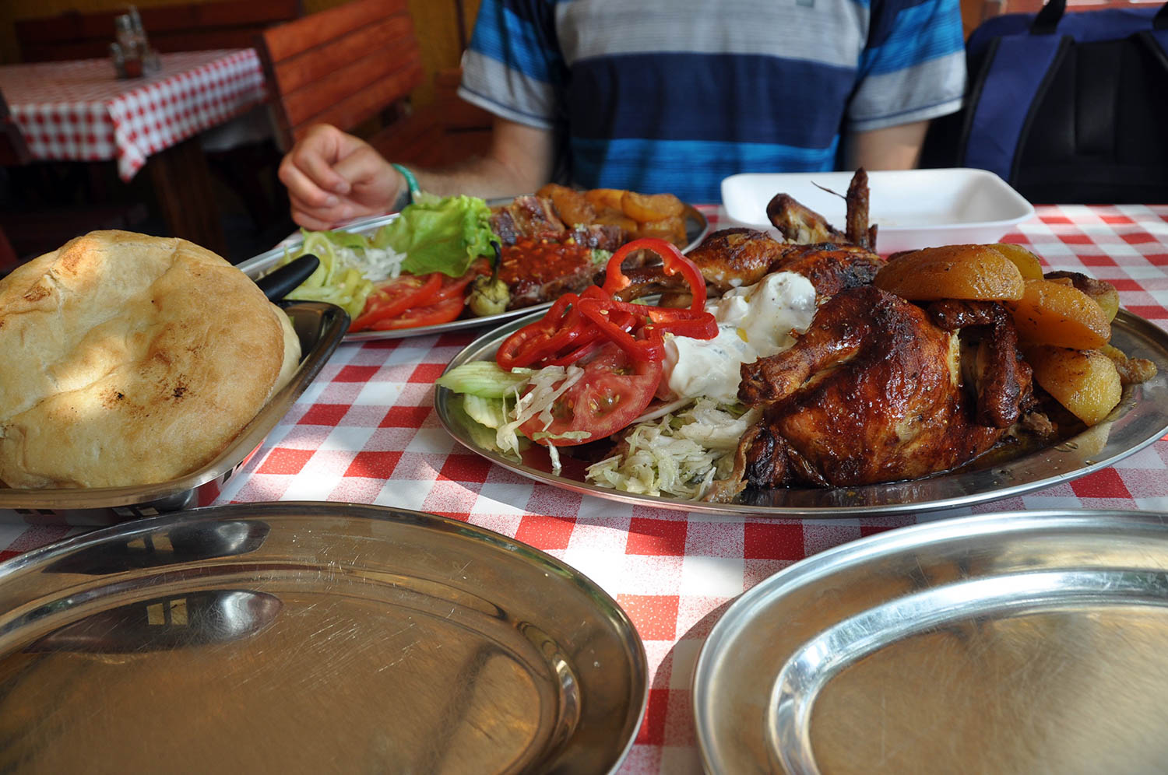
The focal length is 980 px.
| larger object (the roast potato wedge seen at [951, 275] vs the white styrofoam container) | the white styrofoam container |
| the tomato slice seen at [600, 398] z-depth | 47 centimeters |
